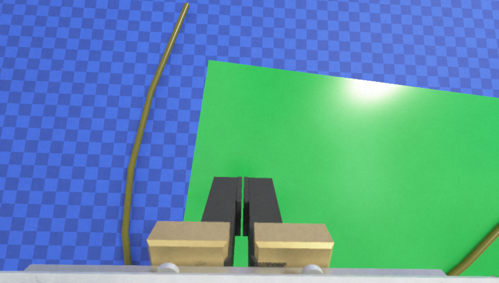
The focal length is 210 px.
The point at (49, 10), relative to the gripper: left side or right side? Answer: left
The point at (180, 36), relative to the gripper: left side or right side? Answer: left
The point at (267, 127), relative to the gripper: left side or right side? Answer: right
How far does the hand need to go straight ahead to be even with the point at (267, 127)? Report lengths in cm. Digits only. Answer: 7.5
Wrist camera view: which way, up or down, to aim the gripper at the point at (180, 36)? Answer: up
